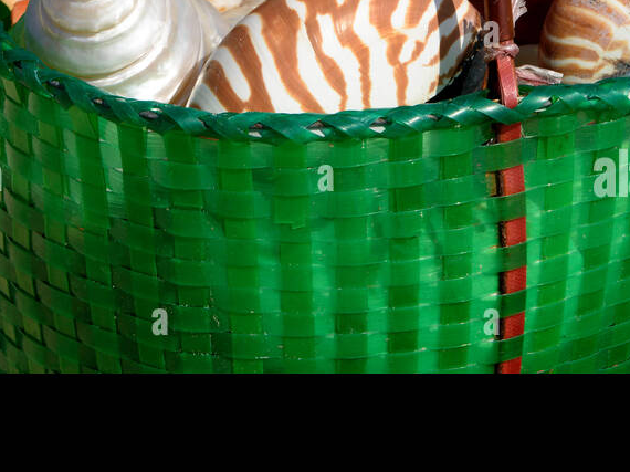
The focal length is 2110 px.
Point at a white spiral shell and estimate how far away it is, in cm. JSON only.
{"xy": [342, 45], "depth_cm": 84.6}
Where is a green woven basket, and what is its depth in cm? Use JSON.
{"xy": [421, 203], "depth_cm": 79.8}
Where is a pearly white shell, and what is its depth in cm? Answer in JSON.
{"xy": [121, 23], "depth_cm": 83.2}
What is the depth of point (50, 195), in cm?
84.4
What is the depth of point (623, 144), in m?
0.81
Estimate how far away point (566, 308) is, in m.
0.83
